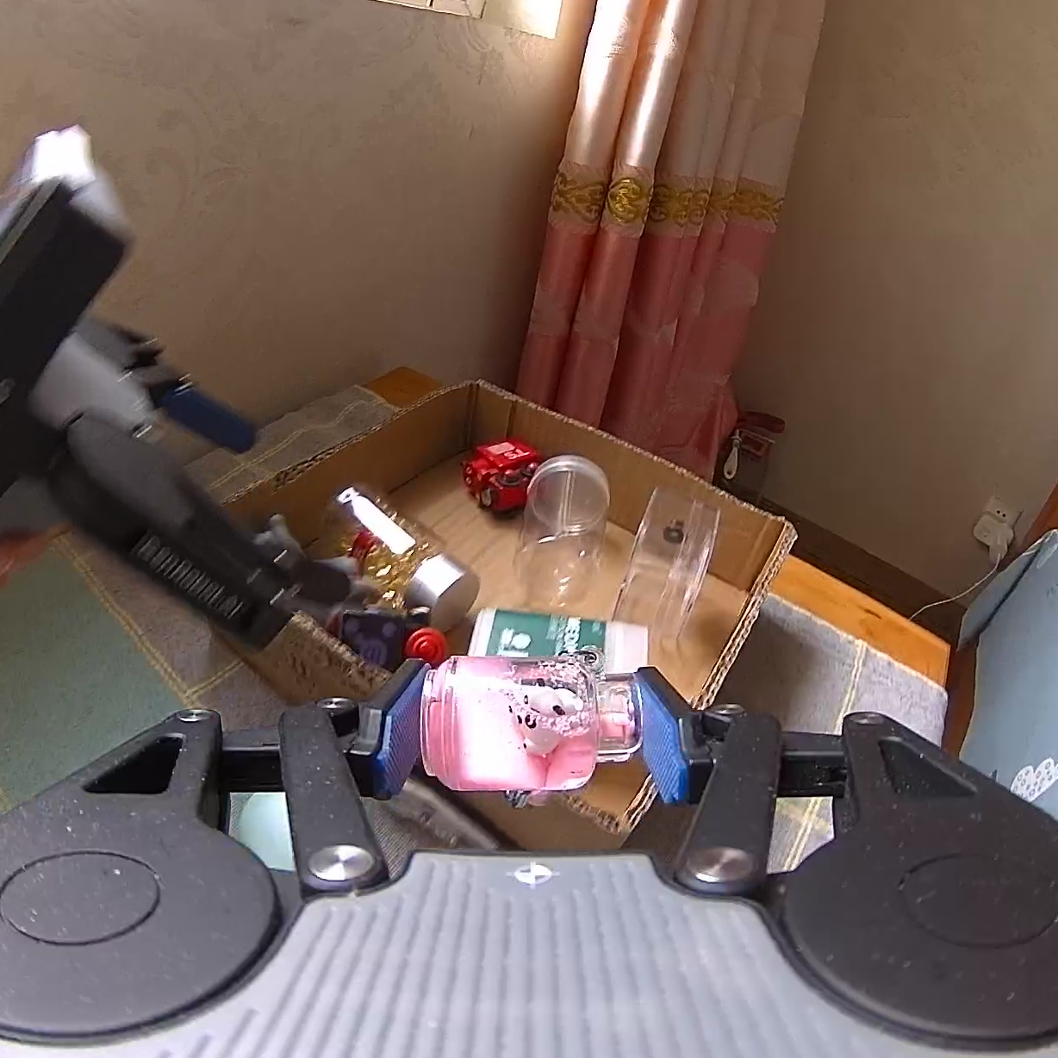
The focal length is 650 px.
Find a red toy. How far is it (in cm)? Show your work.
Pixel: (499, 472)
Opposite edges: (466, 460), (527, 484)
Size in the image = sqrt((527 - 466)^2 + (484 - 460)^2) = 66 px
Actual size: about 4.6 cm
Depth = focal length * actual size / size in the image = 650 * 4.6 / 66 = 45.3 cm
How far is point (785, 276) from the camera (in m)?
1.147
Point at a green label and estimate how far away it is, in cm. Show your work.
Pixel: (518, 631)
Opposite edges: (490, 632), (605, 642)
Size in the image = sqrt((605 - 490)^2 + (642 - 632)^2) = 115 px
Actual size: about 5.4 cm
Depth = focal length * actual size / size in the image = 650 * 5.4 / 115 = 30.5 cm
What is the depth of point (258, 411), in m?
0.503
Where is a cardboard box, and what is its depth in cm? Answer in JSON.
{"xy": [407, 461], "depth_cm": 43.0}
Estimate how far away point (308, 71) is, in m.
0.363
